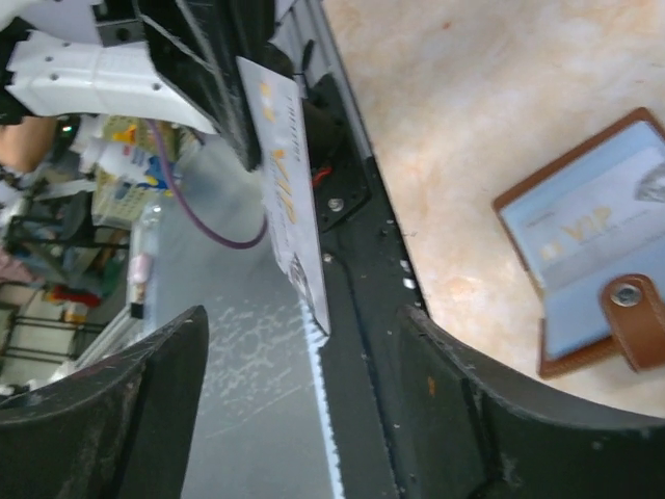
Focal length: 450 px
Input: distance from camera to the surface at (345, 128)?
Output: That's 479 mm.
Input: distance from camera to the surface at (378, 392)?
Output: That's 360 mm.
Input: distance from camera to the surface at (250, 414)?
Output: That's 471 mm.
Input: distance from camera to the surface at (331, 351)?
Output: That's 405 mm.
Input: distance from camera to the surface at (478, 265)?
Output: That's 329 mm.
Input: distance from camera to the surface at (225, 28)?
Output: That's 149 mm.
